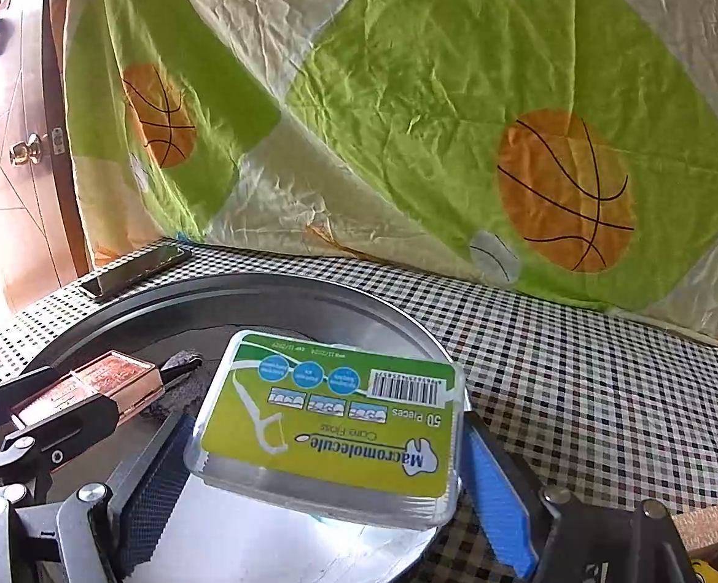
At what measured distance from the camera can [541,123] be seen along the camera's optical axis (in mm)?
298

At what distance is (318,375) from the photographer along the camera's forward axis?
0.109 meters

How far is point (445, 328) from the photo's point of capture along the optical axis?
0.347 m

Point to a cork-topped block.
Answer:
[705, 525]

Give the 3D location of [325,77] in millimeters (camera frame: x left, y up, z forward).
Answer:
(30, 226, 350)

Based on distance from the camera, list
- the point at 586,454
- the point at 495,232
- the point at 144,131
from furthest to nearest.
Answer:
the point at 144,131 → the point at 495,232 → the point at 586,454

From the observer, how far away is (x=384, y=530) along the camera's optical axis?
0.533ft

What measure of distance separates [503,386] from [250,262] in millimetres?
347

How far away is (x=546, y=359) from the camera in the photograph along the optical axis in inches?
11.97

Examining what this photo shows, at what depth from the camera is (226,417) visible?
99mm

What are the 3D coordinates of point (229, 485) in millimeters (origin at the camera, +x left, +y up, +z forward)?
(34, -52, 87)

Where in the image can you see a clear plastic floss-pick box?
(331, 424)

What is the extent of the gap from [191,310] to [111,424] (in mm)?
179

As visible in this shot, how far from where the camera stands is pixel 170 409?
0.668 feet

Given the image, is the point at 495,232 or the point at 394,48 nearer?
the point at 394,48

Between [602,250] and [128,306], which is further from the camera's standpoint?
[602,250]

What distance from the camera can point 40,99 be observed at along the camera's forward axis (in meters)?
0.444

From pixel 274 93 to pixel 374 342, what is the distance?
1.020ft

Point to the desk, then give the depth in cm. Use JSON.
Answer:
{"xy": [594, 394], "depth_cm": 26.1}

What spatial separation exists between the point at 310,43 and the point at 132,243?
480 millimetres
